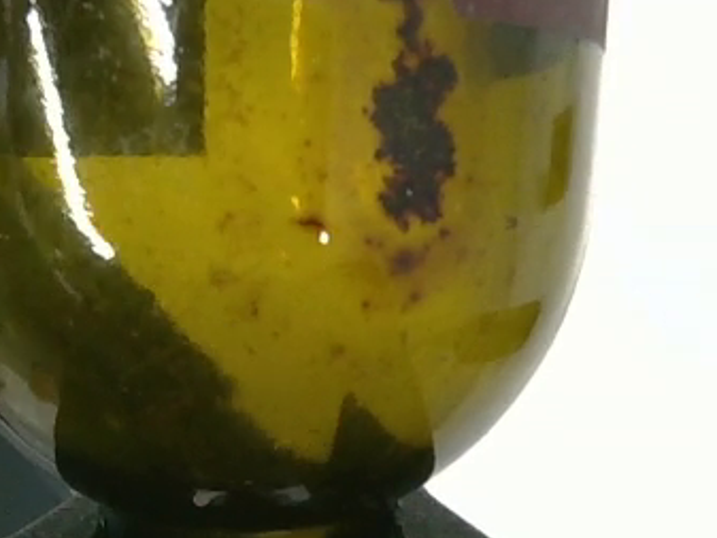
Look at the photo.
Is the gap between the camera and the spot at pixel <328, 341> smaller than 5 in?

yes

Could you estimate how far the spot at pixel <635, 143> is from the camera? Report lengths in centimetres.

31.1 cm

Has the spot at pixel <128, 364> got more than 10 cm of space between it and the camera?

no

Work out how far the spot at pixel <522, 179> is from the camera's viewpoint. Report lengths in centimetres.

7.6 cm

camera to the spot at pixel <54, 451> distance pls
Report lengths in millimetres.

80 mm

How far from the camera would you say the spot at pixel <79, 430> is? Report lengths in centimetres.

7.6 cm

